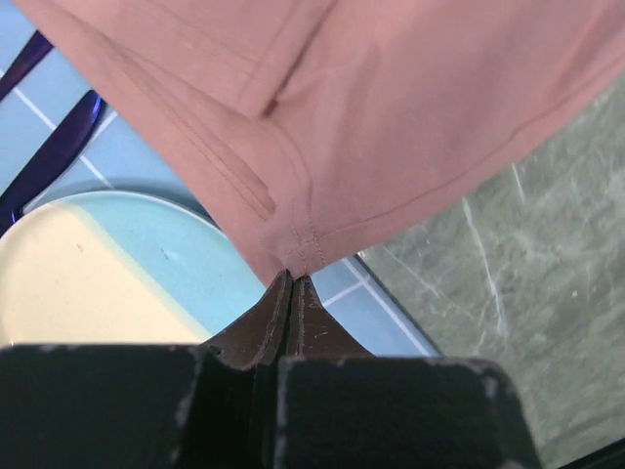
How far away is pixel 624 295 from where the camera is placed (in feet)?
0.739

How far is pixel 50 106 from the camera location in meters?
0.214

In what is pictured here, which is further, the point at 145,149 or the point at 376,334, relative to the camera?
the point at 376,334

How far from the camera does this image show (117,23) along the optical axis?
0.185 meters

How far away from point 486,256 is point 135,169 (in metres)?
0.212

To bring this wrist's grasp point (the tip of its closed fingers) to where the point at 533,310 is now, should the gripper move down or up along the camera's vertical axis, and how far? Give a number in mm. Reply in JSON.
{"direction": "down", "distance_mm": 27}

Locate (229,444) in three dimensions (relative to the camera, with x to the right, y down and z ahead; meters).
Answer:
(-0.011, 0.027, 0.050)

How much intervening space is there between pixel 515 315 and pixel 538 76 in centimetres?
13.8

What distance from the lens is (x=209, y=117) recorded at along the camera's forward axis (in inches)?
7.93

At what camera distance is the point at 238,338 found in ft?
0.275

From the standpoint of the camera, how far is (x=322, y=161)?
19.1 cm

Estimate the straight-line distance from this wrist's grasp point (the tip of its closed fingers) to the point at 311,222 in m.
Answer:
0.050

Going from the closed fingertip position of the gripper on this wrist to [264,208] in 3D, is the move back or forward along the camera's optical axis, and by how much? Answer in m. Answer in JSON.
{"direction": "forward", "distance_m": 0.061}

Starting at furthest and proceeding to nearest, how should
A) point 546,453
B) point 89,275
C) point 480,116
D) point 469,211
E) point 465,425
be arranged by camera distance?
1. point 546,453
2. point 89,275
3. point 469,211
4. point 480,116
5. point 465,425

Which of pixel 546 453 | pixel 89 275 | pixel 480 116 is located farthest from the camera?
pixel 546 453

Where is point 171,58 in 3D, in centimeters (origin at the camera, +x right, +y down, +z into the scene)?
(-7.0, -8.9, 18.9)

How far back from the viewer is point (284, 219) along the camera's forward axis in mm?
198

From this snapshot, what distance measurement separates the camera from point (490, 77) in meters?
0.176

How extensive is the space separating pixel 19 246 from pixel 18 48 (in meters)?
0.115

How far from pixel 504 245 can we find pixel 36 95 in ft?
0.918

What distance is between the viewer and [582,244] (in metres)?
0.217

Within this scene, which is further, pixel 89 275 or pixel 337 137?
pixel 89 275

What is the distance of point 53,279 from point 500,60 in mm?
285

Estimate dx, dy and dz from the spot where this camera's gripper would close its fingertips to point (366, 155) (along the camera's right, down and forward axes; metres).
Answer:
(0.033, -0.058, 0.039)

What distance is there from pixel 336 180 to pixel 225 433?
0.155 meters

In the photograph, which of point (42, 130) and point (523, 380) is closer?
point (42, 130)

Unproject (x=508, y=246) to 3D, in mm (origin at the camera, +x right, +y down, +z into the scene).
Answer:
(115, 6, 221)
